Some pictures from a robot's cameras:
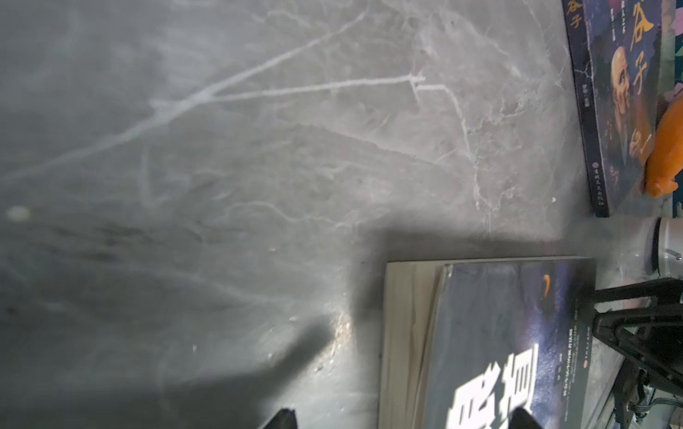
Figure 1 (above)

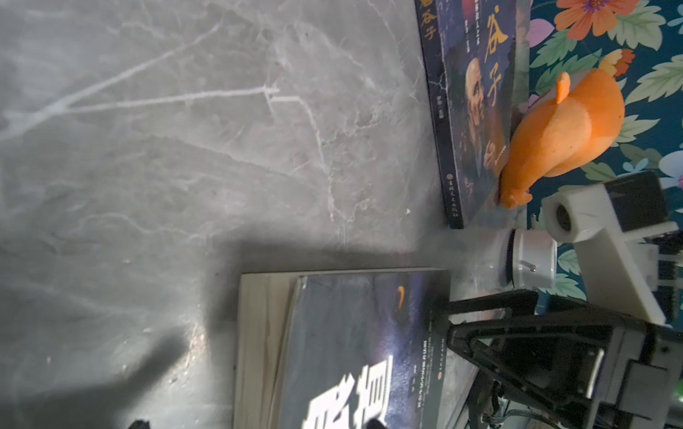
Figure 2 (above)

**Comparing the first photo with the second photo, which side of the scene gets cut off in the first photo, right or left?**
right

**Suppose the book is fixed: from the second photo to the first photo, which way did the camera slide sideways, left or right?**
left

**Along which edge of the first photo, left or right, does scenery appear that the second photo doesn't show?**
left

